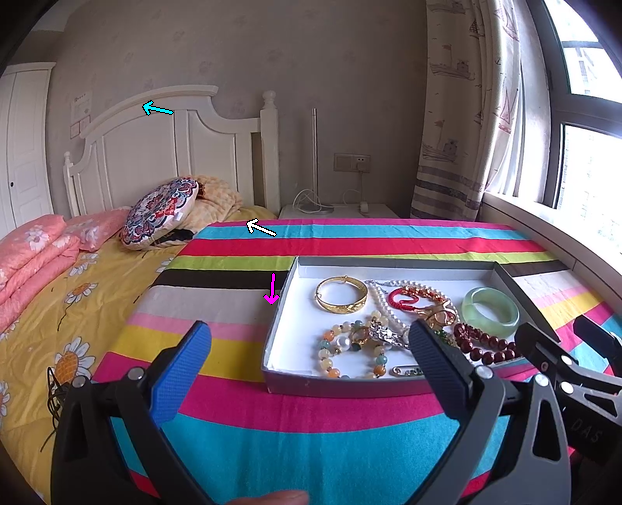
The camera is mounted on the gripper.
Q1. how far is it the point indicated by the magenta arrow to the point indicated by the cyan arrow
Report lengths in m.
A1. It comes to 1.277 m.

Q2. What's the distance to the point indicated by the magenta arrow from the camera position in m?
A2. Depth: 0.262 m.

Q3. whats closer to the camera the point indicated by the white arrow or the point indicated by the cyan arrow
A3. The point indicated by the white arrow is nearer.

